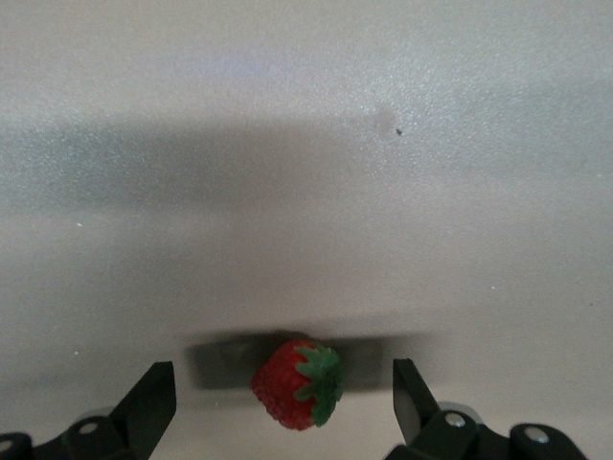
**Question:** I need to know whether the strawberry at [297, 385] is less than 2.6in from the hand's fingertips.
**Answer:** yes

